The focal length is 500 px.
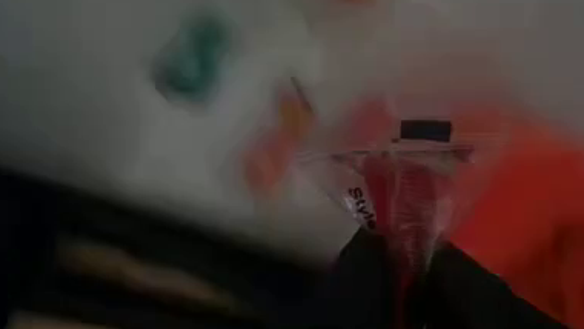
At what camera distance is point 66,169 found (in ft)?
0.85

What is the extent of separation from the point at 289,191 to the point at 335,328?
21.4 centimetres

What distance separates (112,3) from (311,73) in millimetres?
93

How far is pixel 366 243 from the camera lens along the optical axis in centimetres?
9.1

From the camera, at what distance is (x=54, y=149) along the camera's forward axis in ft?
0.83

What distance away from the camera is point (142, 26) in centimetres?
23.3

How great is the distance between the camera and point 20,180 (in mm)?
257

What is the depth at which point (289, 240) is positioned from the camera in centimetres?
29.0

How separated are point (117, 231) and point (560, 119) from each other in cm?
25.1

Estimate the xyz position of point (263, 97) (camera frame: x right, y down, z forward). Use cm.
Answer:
(-1.3, -3.3, 25.2)

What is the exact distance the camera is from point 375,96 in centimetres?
25.7

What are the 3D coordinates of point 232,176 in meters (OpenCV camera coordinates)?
(-0.030, 0.006, 0.269)

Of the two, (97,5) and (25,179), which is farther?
(25,179)

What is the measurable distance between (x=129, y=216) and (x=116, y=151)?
0.120 feet

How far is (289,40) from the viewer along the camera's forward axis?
0.24 m

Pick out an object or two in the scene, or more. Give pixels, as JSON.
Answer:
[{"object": "clear-wrapped red candy", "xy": [400, 194]}]

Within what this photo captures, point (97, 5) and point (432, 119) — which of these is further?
point (432, 119)

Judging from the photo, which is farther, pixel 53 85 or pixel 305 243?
pixel 305 243
